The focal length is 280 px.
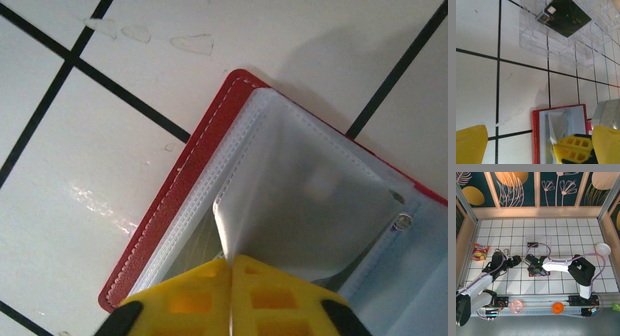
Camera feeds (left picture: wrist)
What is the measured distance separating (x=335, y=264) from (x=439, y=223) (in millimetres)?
39

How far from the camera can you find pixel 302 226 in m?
0.091

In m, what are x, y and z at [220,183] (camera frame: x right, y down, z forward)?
(-0.001, 0.004, 0.091)

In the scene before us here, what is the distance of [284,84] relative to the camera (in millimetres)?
98

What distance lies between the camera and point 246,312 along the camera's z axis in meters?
0.059

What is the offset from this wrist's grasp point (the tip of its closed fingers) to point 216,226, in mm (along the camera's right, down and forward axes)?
(-4, -15, 0)

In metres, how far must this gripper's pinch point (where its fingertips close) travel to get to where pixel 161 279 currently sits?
0.024

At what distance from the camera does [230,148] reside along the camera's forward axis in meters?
0.092

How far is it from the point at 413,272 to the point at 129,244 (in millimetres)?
102

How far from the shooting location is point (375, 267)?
9.4 centimetres

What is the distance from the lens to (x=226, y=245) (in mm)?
88

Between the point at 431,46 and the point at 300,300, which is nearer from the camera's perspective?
the point at 300,300

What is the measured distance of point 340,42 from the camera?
0.096 m

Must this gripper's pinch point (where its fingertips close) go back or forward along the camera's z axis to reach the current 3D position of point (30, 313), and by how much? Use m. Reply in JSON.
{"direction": "forward", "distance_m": 0.018}

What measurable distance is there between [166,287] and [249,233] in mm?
31

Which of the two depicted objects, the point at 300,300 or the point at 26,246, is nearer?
the point at 300,300

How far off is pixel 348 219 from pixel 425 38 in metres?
0.068

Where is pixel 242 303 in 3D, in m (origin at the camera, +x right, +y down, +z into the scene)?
(0.004, 0.030, 0.063)

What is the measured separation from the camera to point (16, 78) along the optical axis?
0.102m

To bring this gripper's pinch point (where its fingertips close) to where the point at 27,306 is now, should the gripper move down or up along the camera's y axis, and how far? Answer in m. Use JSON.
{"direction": "down", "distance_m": 0.020}

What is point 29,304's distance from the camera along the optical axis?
111 mm

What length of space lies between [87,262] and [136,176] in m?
0.040

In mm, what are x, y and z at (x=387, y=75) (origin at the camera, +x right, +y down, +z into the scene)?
(58, -34, 97)

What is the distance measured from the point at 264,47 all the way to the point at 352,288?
0.089 m

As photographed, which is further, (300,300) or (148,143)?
(148,143)
